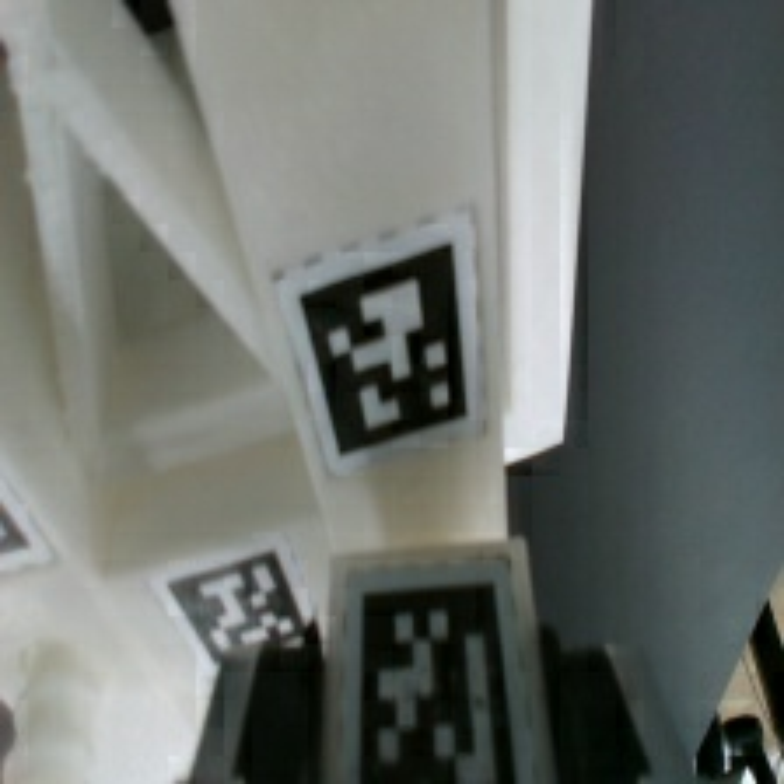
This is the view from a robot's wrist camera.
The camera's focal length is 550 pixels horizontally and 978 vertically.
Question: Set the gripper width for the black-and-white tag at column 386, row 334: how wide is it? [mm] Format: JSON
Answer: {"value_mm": 24}

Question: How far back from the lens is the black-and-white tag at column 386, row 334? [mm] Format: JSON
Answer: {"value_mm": 75}

